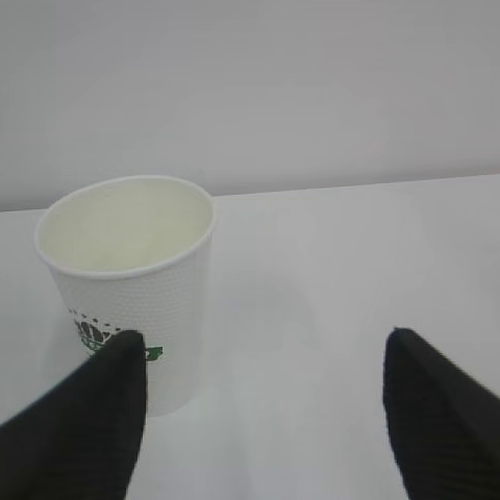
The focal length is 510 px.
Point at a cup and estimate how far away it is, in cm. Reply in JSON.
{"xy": [123, 244], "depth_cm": 29.7}
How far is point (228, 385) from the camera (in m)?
0.306
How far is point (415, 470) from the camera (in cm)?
9.6
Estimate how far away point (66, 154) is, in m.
0.473
